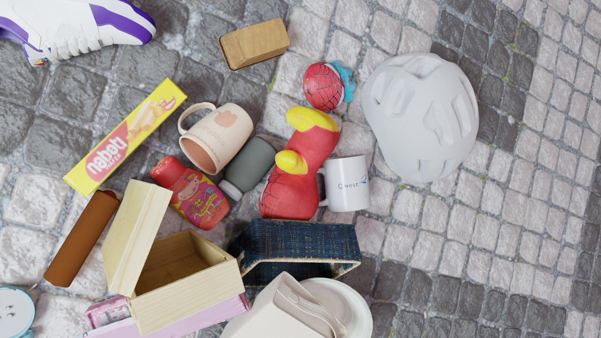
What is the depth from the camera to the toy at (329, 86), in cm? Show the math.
Edge pixels: (302, 86), (356, 86)
Real size across the line of sight ≈ 10.1 cm
Size in the image = 356 − 302 = 54 px
Focal length ≈ 430 px
Depth = focal length × real size / size in the image = 430 × 10.1 / 54 = 80.4 cm
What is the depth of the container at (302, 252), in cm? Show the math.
Edge pixels: (228, 253), (357, 238)
Real size across the line of sight ≈ 21.9 cm
Size in the image = √((357 − 228)² + (253 − 238)²) = 130 px
Depth = focal length × real size / size in the image = 430 × 21.9 / 130 = 72.4 cm
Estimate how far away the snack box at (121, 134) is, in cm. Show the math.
Edge pixels: (73, 189), (177, 85)
Real size across the line of sight ≈ 21.6 cm
Size in the image = √((177 − 73)² + (189 − 85)²) = 147 px
Depth = focal length × real size / size in the image = 430 × 21.6 / 147 = 63.2 cm
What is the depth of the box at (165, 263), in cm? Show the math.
Edge pixels: (131, 179), (218, 303)
Real size across the line of sight ≈ 20.5 cm
Size in the image = √((218 − 131)² + (303 − 179)²) = 151 px
Depth = focal length × real size / size in the image = 430 × 20.5 / 151 = 58.4 cm
